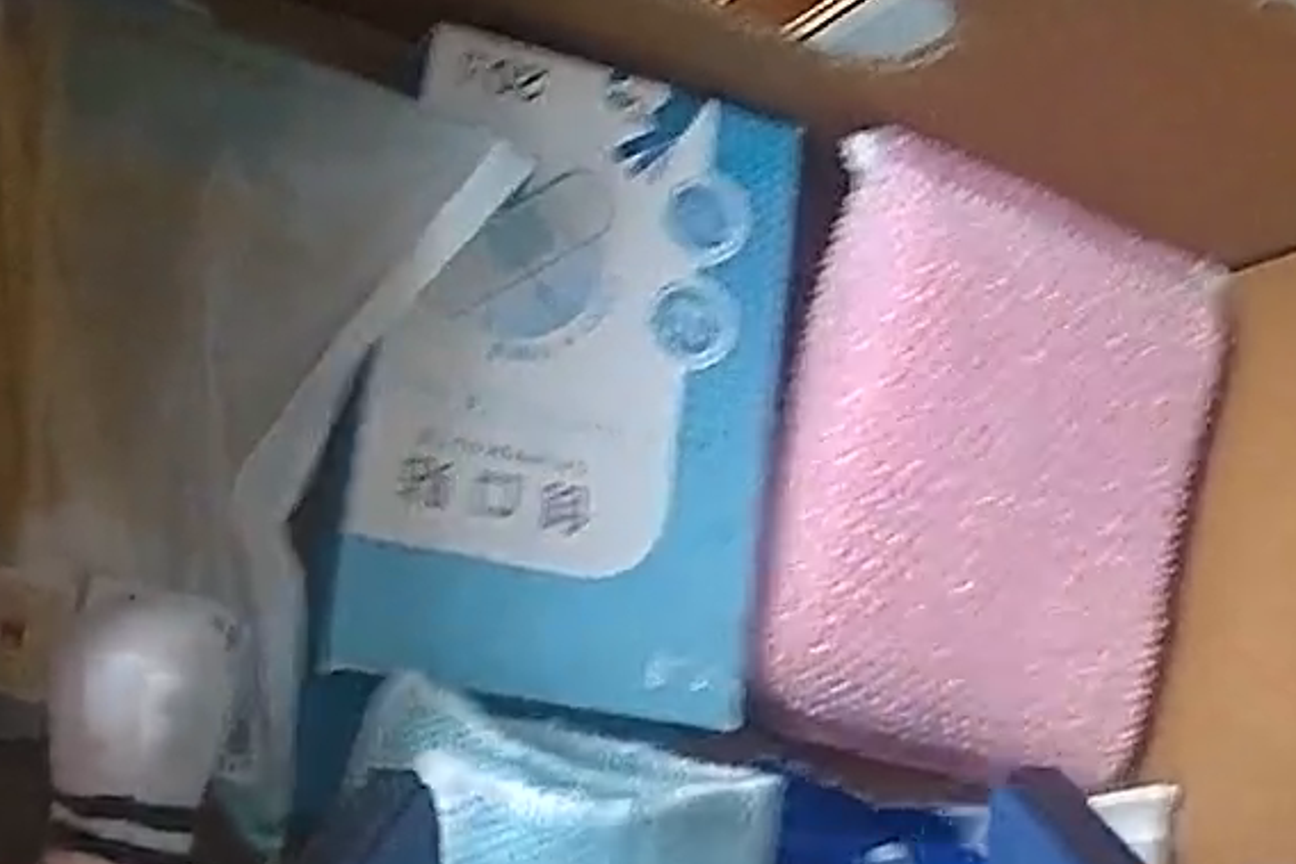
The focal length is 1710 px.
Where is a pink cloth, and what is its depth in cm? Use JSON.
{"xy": [1007, 372], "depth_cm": 30.0}
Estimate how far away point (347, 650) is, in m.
0.25
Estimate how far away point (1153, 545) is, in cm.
30.9
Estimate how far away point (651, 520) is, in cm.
27.5
